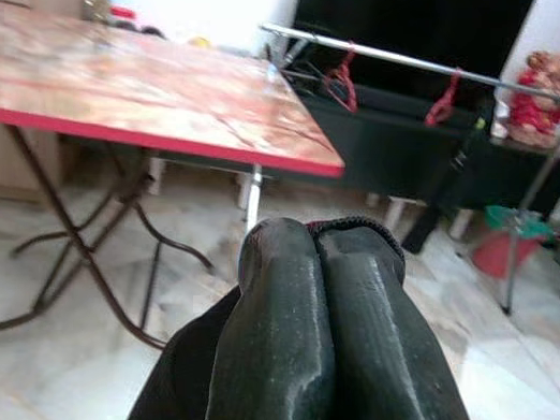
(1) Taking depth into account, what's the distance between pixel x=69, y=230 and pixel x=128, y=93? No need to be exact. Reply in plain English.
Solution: 334 millimetres or so.
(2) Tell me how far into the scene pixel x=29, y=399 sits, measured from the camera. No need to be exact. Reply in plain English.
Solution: Roughly 939 millimetres.
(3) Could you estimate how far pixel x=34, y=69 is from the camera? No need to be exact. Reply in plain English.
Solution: Estimated at 684 millimetres.
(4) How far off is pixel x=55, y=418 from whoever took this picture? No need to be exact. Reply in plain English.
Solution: Pixel x=55, y=418 sits about 917 millimetres away.
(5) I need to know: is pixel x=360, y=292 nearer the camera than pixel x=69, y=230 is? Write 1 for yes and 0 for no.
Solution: 1
